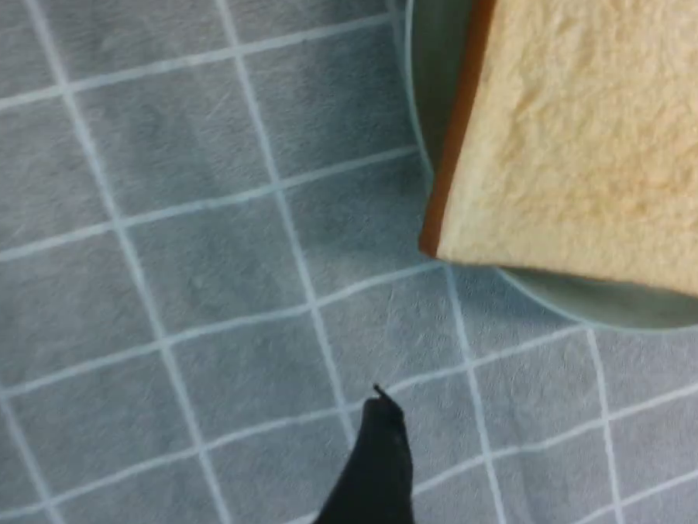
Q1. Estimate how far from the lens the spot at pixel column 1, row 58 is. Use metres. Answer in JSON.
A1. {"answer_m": 0.185}

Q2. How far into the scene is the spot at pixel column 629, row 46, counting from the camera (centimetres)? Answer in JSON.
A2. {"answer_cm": 19.3}

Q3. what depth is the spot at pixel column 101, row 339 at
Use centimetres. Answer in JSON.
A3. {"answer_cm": 21.2}

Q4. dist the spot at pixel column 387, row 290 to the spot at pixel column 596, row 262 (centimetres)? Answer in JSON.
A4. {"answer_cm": 6.6}

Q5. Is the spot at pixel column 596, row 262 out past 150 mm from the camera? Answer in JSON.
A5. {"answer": true}

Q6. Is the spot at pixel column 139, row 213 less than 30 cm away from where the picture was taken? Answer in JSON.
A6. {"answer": true}

